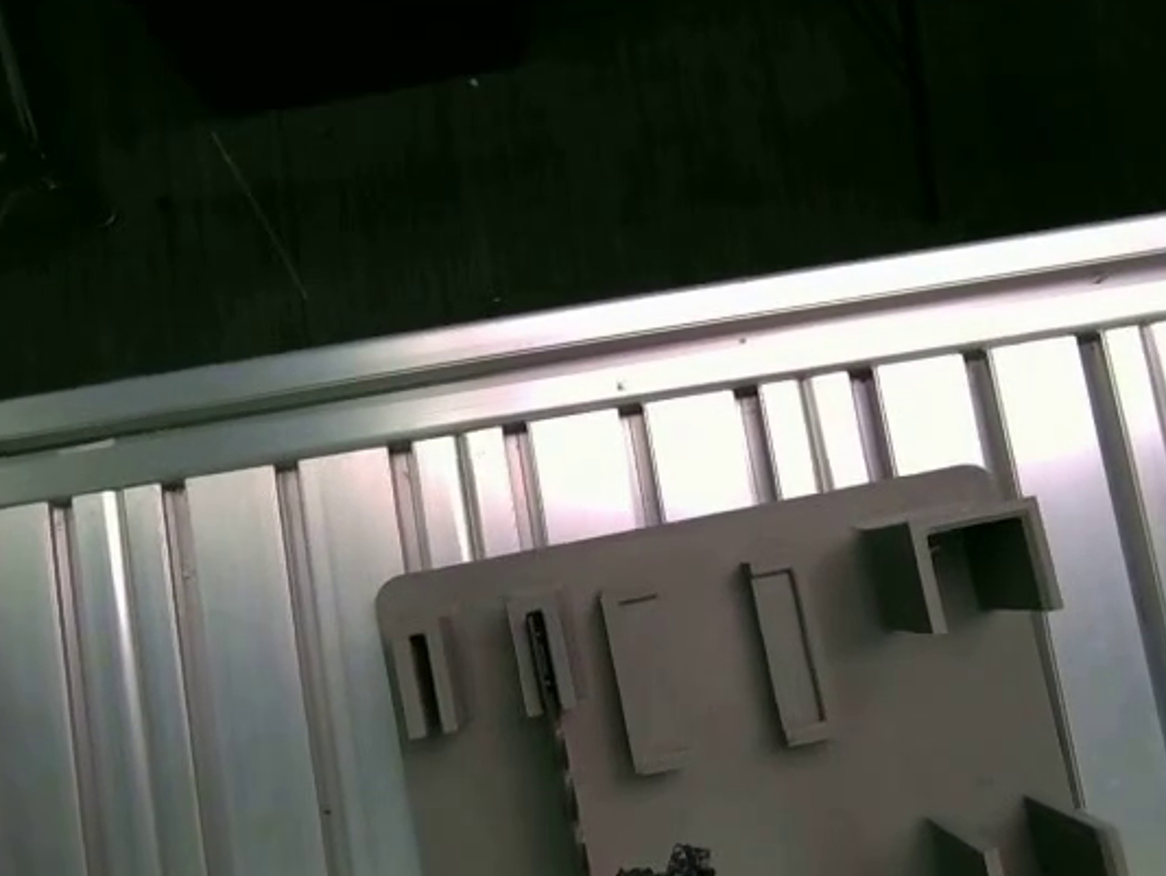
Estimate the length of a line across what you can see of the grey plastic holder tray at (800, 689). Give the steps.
True size ≈ 21.1 cm
Opposite edges: (424, 860), (1059, 736)
Size in pixels = √((1059 − 424)² + (860 − 736)²) = 647 px
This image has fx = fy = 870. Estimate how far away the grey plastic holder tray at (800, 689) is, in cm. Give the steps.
Depth = focal length × true size / size in pixels = 870 × 21.1 / 647 = 28.4 cm
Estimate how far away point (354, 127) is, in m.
1.139
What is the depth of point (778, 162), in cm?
112.6
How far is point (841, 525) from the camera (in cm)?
28.5
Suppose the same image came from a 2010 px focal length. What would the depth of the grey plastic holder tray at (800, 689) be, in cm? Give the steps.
Depth = focal length × true size / size in pixels = 2010 × 21.1 / 647 = 65.6 cm
